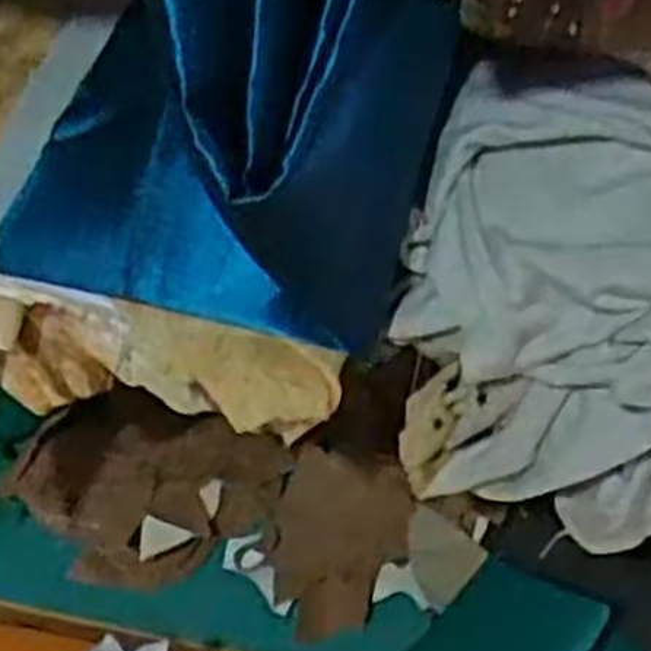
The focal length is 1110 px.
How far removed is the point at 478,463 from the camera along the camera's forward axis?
521mm

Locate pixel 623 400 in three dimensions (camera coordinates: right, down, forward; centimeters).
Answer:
(12.6, 3.2, 46.1)

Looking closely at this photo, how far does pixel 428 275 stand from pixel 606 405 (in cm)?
10.0

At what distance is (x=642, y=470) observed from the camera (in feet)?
1.659

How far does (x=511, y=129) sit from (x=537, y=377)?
4.25 inches

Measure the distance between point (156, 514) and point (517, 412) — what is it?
0.331m

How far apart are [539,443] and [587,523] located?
2.31 inches

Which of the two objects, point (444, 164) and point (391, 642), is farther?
point (391, 642)

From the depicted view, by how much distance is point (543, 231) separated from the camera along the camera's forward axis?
0.468 meters

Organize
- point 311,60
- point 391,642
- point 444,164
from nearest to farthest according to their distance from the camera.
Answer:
point 311,60
point 444,164
point 391,642

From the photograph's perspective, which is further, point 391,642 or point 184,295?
point 391,642

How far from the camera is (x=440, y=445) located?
530 millimetres

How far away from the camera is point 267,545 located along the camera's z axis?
75.1 cm

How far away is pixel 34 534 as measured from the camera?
75.9 cm

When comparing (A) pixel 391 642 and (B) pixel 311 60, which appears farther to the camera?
(A) pixel 391 642

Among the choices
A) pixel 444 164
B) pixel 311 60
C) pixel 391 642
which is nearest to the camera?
pixel 311 60

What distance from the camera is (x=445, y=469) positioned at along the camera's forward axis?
52.9cm

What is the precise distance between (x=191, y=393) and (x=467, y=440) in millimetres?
135

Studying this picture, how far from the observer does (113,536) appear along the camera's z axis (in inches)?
29.36

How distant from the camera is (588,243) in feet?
1.495

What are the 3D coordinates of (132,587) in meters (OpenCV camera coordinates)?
(-0.127, 0.173, 0.732)

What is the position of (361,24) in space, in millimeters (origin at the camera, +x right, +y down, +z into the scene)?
(13, -105, 401)

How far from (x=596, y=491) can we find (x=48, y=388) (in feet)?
0.914
